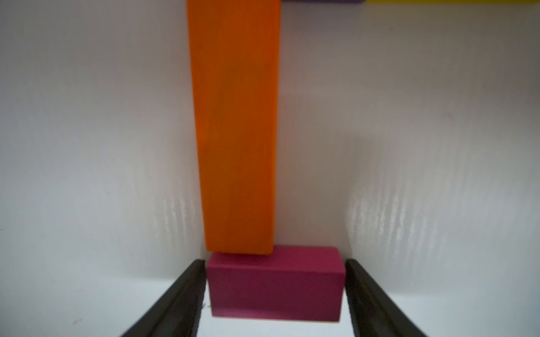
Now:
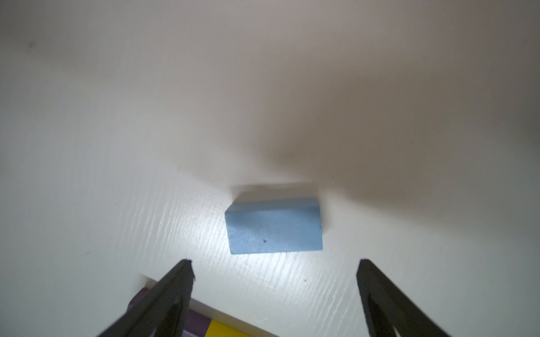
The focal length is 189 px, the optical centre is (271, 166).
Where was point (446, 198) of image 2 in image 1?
out of view
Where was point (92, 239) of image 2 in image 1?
out of view
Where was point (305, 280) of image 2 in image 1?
out of view
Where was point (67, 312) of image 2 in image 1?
[53, 41]
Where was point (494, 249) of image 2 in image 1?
out of view
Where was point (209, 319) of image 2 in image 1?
out of view
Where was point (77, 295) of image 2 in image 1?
out of view
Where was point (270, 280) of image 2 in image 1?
out of view
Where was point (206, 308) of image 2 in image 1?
out of view
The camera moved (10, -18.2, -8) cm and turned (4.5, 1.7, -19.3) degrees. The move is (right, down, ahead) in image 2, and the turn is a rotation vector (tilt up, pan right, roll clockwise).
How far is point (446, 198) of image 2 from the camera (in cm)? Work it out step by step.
In image 1: out of view, so can't triangulate
Depth ≈ 12.5 cm
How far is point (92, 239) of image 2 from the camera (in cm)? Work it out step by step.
In image 1: out of view, so can't triangulate
Depth ≈ 14.6 cm
